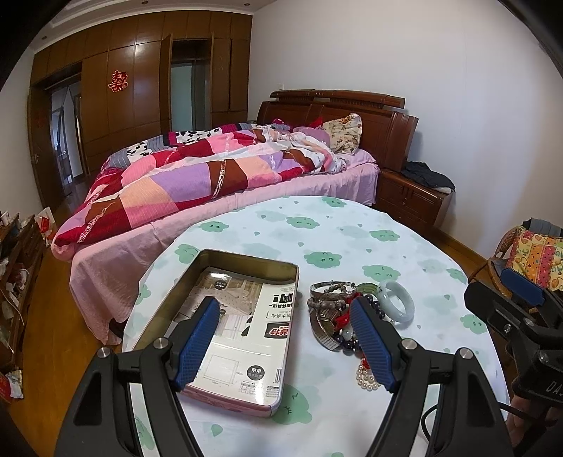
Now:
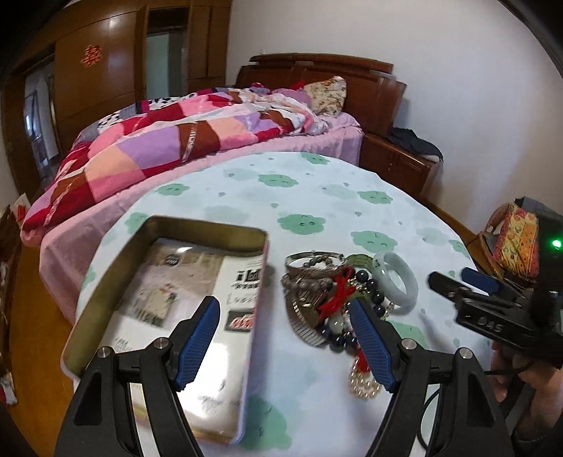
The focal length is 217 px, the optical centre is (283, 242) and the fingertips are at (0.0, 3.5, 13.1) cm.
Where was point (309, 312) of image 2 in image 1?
[328, 324]
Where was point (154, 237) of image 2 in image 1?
[204, 266]
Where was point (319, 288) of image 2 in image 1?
[335, 307]
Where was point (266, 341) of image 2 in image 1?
[295, 345]
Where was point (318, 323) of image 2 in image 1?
[334, 332]
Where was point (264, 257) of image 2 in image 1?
[296, 285]
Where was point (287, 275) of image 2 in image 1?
[311, 298]
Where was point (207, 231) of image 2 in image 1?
[248, 264]
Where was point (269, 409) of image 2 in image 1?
[296, 394]
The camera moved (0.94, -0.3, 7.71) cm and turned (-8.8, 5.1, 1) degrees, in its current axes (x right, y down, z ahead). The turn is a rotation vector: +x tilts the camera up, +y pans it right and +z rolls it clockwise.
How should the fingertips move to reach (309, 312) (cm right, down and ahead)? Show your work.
Match in image 1: (328, 324)
Lens distortion: too large to triangulate
Depth: about 18.9 cm
Right of the camera: about 2.4 cm
Down from the camera: about 6.4 cm
Offset = (right, down, depth) - fingertips = (2.4, 6.4, 18.9) - (0.0, 3.5, 13.1) = (2.4, 2.9, 5.8) cm
Between the fingers? no
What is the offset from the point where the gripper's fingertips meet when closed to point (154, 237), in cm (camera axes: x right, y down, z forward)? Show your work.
Match in image 1: (204, 266)
Lens distortion: too large to triangulate
Depth: about 24.3 cm
Right of the camera: about -16.6 cm
Down from the camera: about -0.6 cm
Offset = (right, down, depth) - fingertips = (-16.6, -0.6, 24.3) - (0.0, 3.5, 13.1) = (-16.6, -4.1, 11.2) cm
Between the fingers? no
